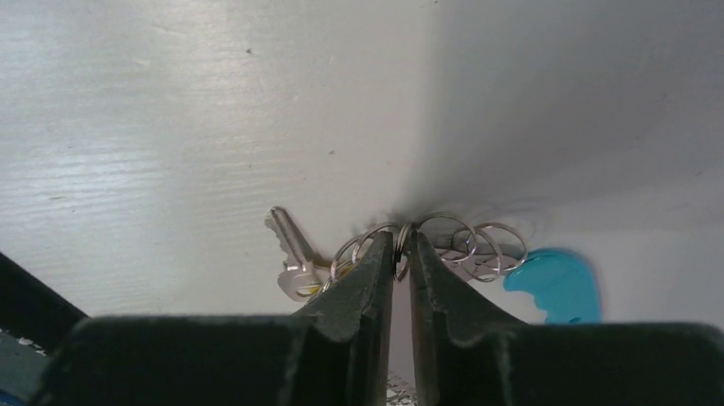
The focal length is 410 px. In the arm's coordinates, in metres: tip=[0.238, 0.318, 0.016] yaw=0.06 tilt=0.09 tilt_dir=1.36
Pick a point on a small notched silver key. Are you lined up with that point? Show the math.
Small notched silver key: pixel (299, 280)
Going straight down, the gripper lands at: (399, 227)
Error right in the picture ≈ -0.042 m
Error up in the picture ≈ -0.028 m
Picture right, in the arm's axes = (cos(yaw), sin(yaw)) = (cos(0.06), sin(0.06)) = (0.998, 0.060)
Picture up, in the arm's axes = (-sin(yaw), cos(yaw)) = (-0.060, 0.998)
Move = error right × picture right + error up × picture up = -0.042 × (0.998, 0.060) + (-0.028) × (-0.060, 0.998) = (-0.040, -0.030) m
New position = tip + move = (0.238, 0.318) + (-0.040, -0.030) = (0.198, 0.288) m
Distance to move = √((-0.040)² + (-0.030)²) = 0.050 m
Lined up (within 0.02 m)? 0.050 ≥ 0.02, so no
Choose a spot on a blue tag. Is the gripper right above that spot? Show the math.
Blue tag: pixel (553, 276)
Going straight down, the gripper lands at: (399, 227)
Error right in the picture ≈ 0.067 m
Error up in the picture ≈ -0.033 m
Picture right, in the arm's axes = (cos(yaw), sin(yaw)) = (cos(0.06), sin(0.06)) = (0.998, 0.060)
Picture up, in the arm's axes = (-sin(yaw), cos(yaw)) = (-0.060, 0.998)
Move = error right × picture right + error up × picture up = 0.067 × (0.998, 0.060) + (-0.033) × (-0.060, 0.998) = (0.069, -0.029) m
New position = tip + move = (0.238, 0.318) + (0.069, -0.029) = (0.307, 0.289) m
Distance to move = √(0.069² + (-0.029)²) = 0.075 m
Lined up (within 0.02 m)? 0.075 ≥ 0.02, so no
